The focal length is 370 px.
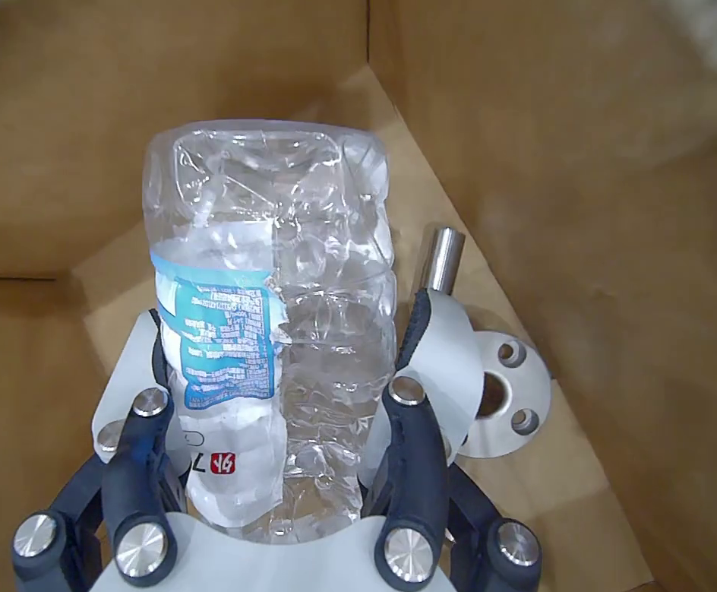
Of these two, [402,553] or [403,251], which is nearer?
[402,553]

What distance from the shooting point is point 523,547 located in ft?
0.276

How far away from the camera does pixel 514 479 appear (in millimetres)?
191

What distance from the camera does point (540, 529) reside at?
0.190m

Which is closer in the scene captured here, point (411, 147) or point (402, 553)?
point (402, 553)

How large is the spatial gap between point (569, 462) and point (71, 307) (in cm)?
30.6

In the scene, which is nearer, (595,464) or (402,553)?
(402,553)

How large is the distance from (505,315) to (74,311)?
263 millimetres

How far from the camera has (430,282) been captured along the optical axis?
187 millimetres

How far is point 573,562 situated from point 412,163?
0.217 meters

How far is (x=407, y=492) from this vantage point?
3.17 inches

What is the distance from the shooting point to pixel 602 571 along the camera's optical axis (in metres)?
0.192

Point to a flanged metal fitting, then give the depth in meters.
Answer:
(498, 384), 0.172 meters

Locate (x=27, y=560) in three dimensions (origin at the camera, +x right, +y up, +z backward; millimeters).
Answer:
(-70, -57, -63)

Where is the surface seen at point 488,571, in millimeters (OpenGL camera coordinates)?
(28, -60, -81)

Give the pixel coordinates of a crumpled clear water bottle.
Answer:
(270, 308)

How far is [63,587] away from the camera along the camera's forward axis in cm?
6.3

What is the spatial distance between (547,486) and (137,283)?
0.258m

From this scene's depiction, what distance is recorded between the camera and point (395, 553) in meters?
0.072
